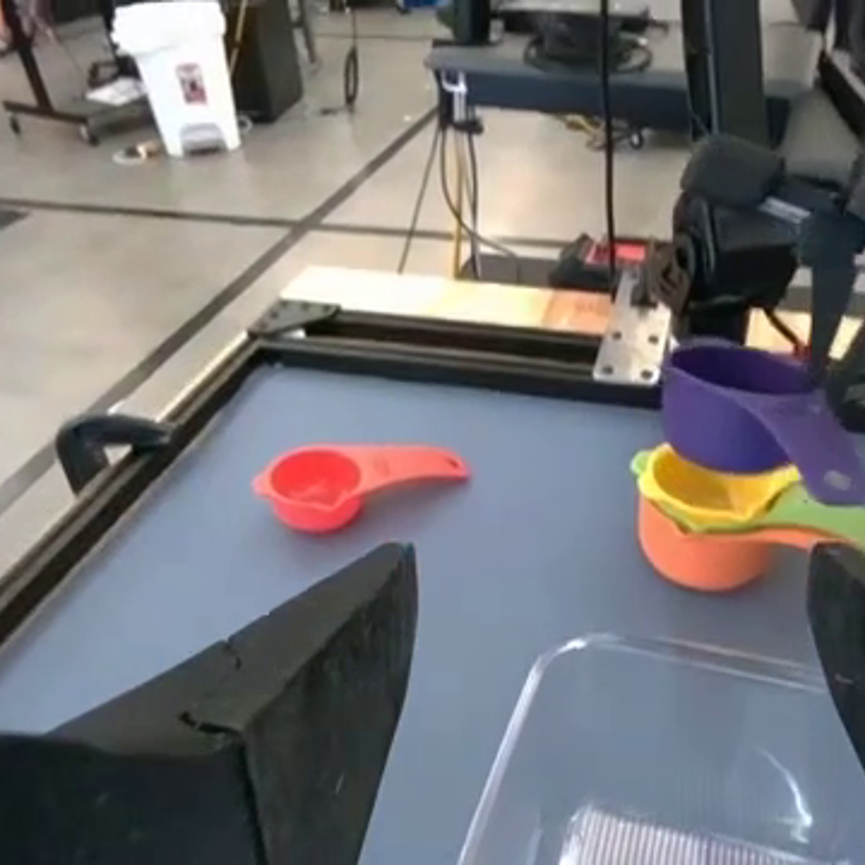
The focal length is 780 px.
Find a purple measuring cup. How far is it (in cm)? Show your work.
Location: (748, 419)
Opposite edges: (754, 472), (788, 359)
Size in the image = √((788 − 754)² + (472 − 359)²) = 118 px
Physical size ≈ 5.7 cm
Depth = focal length × physical size ÷ size in the image = 780 × 5.7 ÷ 118 = 37.7 cm
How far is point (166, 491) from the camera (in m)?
0.518
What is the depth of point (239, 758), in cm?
5.8
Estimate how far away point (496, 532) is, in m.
0.488
